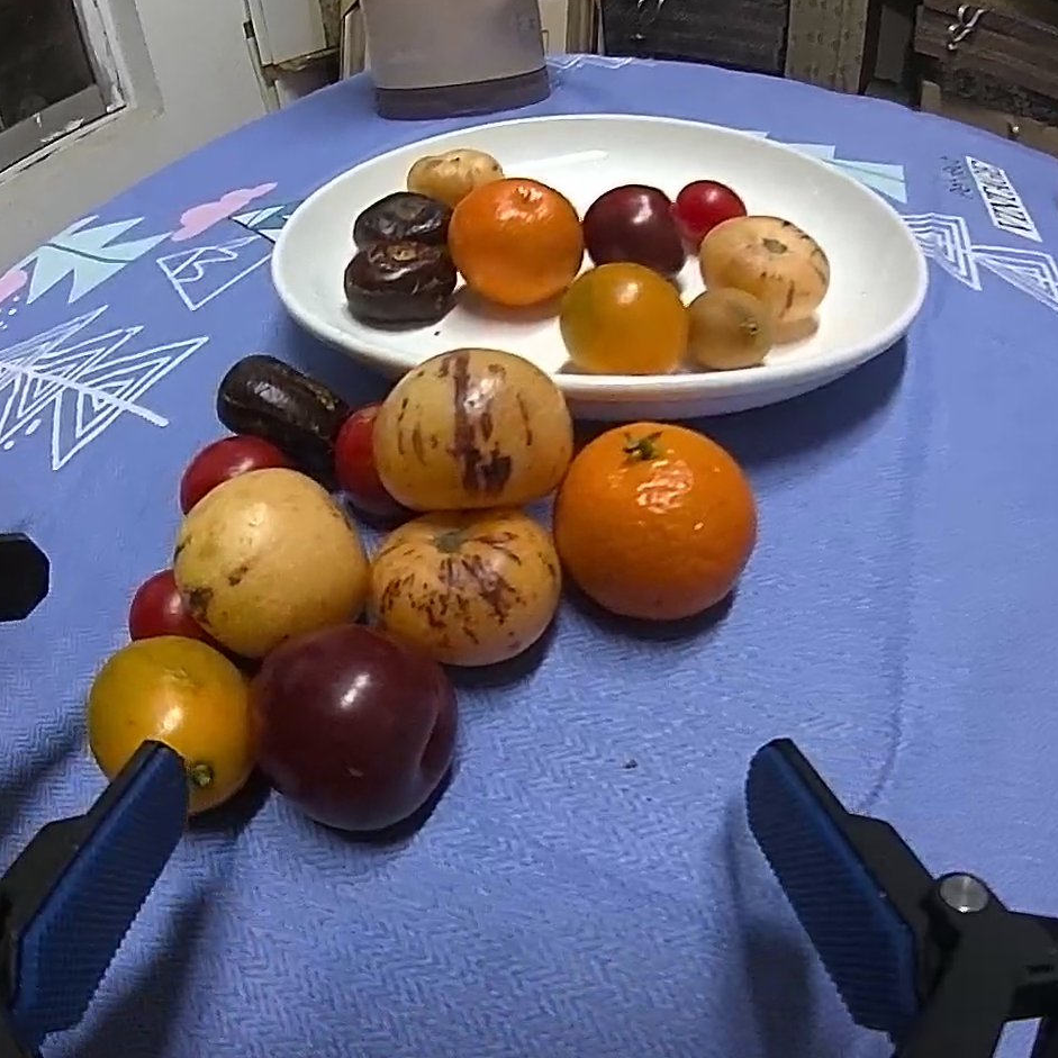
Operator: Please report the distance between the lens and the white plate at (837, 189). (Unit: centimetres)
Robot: about 24.9 centimetres
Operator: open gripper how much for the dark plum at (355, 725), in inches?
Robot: about 1.4 inches
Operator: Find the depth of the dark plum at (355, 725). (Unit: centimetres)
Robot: about 11.4 centimetres
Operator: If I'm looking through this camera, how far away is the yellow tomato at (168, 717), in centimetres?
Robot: about 12.0 centimetres
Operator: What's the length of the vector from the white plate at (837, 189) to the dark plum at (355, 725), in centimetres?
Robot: about 30.3 centimetres
